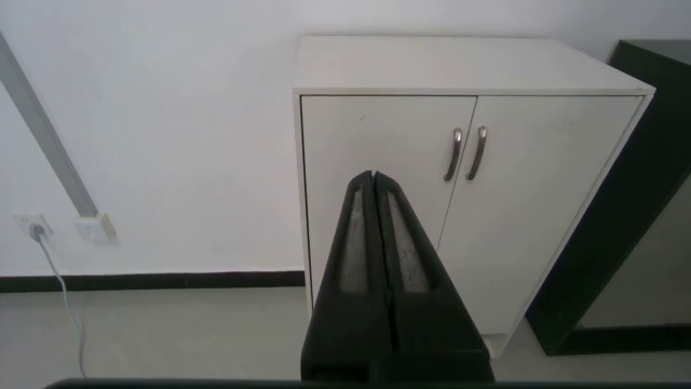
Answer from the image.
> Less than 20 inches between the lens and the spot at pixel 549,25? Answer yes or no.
No
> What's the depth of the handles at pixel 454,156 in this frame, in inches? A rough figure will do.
20 inches
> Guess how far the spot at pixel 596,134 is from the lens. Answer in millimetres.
520 millimetres
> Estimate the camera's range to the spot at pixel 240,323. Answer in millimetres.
1006 millimetres
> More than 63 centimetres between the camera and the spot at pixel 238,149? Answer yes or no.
Yes
